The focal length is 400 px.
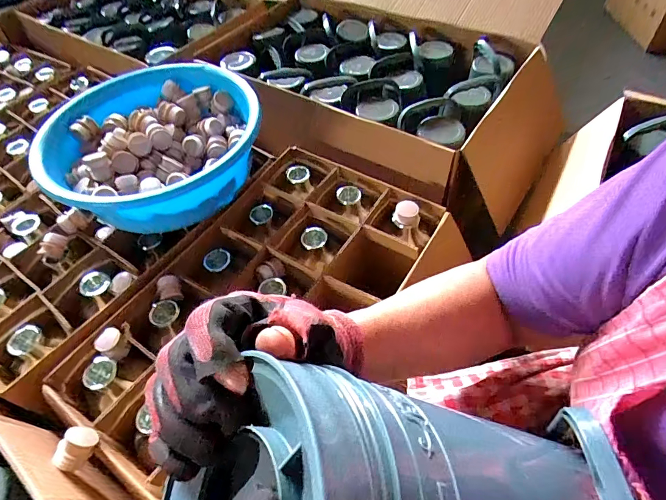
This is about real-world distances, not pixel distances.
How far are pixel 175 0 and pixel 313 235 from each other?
0.880m

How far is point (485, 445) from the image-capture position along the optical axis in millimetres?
240

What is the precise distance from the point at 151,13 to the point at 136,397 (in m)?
1.098

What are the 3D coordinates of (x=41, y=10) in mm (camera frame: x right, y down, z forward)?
(-855, -703, 1178)

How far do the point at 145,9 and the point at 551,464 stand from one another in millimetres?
1393

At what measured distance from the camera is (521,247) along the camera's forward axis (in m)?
0.321

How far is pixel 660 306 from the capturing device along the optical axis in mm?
220

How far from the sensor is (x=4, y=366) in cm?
63.3

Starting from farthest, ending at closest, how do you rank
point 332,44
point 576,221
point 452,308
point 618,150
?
point 332,44 > point 618,150 > point 452,308 > point 576,221

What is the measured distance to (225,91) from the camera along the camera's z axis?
2.512 ft

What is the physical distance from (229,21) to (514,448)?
126.6 cm

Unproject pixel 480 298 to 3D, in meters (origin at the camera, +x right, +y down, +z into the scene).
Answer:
(0.120, 0.039, 0.326)

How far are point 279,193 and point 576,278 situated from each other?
558 millimetres

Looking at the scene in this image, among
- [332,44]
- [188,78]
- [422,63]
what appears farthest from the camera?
[332,44]

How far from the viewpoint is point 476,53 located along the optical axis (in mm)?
838

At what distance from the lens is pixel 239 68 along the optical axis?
3.029 ft

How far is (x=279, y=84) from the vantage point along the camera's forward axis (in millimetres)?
817

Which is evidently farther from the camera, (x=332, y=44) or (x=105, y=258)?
(x=332, y=44)

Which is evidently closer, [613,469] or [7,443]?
[613,469]

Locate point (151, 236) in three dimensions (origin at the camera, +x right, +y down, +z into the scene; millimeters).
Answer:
(-316, -24, 701)

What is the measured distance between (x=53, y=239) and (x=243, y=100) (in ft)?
1.365

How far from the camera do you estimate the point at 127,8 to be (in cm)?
116.2

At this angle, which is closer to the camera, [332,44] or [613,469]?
[613,469]
